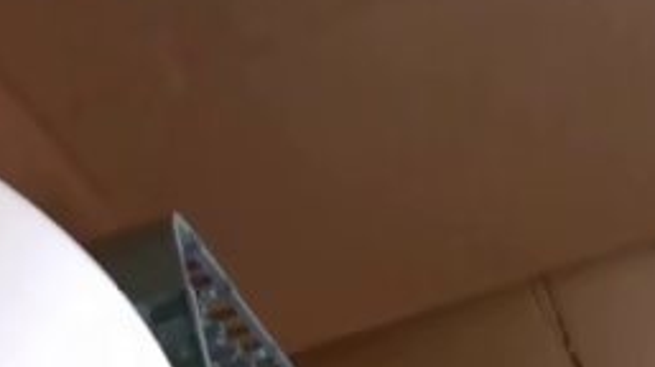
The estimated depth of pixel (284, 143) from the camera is 83.3 cm.
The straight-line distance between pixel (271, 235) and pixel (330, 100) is 22.5 cm.
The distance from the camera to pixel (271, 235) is 96.7 cm.
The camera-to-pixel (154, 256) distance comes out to 58.6 cm.
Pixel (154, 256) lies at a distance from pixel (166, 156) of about 22.9 cm.
